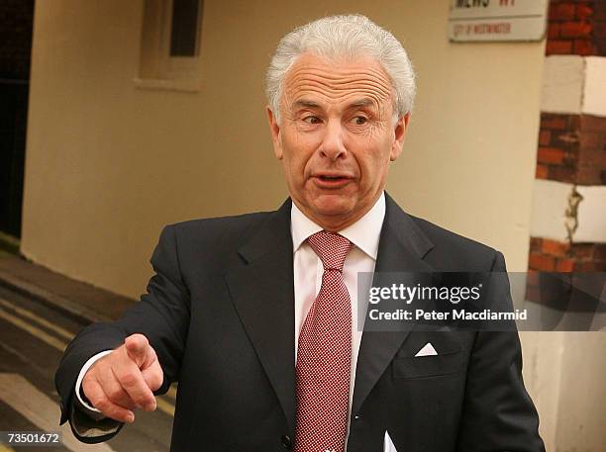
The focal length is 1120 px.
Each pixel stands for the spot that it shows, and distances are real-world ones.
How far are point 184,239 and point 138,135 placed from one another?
824 centimetres

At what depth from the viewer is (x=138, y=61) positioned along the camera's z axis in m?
10.6

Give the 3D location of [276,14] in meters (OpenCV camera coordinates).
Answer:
(-0.20, -1.63, 8.59)

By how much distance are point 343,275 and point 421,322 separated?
20 cm

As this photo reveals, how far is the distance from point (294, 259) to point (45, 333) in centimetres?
748

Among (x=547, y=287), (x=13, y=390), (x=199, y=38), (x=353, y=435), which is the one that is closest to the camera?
(x=353, y=435)

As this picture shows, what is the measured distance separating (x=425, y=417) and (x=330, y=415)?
198mm

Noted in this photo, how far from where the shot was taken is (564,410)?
6.04 meters

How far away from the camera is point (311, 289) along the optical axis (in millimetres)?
2424

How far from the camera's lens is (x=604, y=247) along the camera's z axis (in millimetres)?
6043

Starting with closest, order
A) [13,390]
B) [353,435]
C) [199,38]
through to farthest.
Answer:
[353,435], [13,390], [199,38]

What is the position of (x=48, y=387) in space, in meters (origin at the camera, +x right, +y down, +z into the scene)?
(-1.77, 1.12, 7.74)

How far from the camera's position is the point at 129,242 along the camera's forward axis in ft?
35.5

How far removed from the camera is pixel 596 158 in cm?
590

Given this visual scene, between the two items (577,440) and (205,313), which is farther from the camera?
(577,440)

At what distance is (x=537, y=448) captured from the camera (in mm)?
2316

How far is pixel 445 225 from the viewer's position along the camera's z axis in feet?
22.2

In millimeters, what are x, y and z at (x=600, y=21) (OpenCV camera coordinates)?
(1540, -1061, 5785)

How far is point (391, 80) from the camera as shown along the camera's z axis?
94.1 inches

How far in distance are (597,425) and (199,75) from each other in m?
5.08

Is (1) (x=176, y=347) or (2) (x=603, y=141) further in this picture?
(2) (x=603, y=141)

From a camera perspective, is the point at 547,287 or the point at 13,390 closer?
the point at 547,287

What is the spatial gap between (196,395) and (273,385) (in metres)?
0.19
